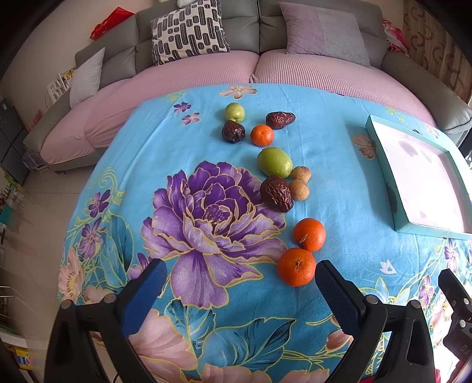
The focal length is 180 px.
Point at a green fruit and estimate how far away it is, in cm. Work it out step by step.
Pixel: (274, 162)
Edges: (256, 159), (292, 164)
Size in the image = √((292 − 256)² + (164 − 159)²) = 36 px
Real size ≈ 4.8 cm
Distance from the camera = focal length × real size / size in the image = 180 × 4.8 / 36 = 24.0 cm
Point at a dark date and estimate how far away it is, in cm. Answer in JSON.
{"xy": [276, 194], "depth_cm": 19.8}
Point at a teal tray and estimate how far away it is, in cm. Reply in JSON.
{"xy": [383, 168], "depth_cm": 21.3}
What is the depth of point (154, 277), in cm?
9.0
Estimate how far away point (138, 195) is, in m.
0.242
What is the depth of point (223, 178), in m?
0.244
